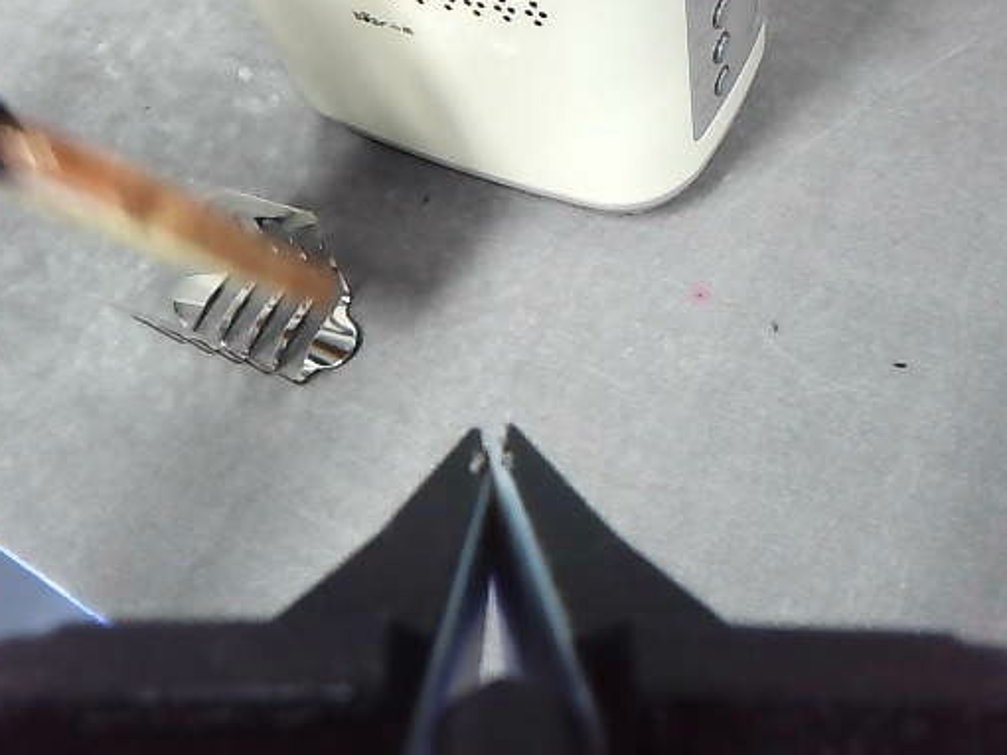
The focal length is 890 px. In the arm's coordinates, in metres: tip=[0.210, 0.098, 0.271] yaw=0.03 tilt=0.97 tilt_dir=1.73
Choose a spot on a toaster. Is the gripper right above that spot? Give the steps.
Toaster: pixel (478, 4)
Where the gripper would land: (611, 740)
Gap right in the picture: about -0.027 m
Gap up in the picture: about 0.235 m
Picture right, in the arm's axes = (cos(yaw), sin(yaw)) = (cos(0.03), sin(0.03)) = (1.000, 0.030)
Picture up, in the arm's axes = (-sin(yaw), cos(yaw)) = (-0.030, 1.000)
Move = gap right * picture right + gap up * picture up = -0.027 * (1.000, 0.030) + 0.235 * (-0.030, 1.000) = (-0.034, 0.234) m
Target = tip + move = (0.210, 0.098) + (-0.034, 0.234) = (0.176, 0.332) m
Length of the move = sqrt((-0.034)^2 + 0.234^2) = 0.236 m
Lined up (within 0.02 m)? 0.236 >= 0.02, so no
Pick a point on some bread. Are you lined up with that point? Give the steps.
Bread: pixel (164, 212)
Where the gripper would land: (611, 740)
Gap right in the picture: about -0.133 m
Gap up in the picture: about 0.143 m
Picture right, in the arm's axes = (cos(yaw), sin(yaw)) = (cos(0.03), sin(0.03)) = (1.000, 0.030)
Picture up, in the arm's axes = (-sin(yaw), cos(yaw)) = (-0.030, 1.000)
Move = gap right * picture right + gap up * picture up = -0.133 * (1.000, 0.030) + 0.143 * (-0.030, 1.000) = (-0.137, 0.139) m
Target = tip + move = (0.210, 0.098) + (-0.137, 0.139) = (0.073, 0.237) m
Length of the move = sqrt((-0.137)^2 + 0.139^2) = 0.195 m
Lined up (within 0.02 m)? 0.195 >= 0.02, so no
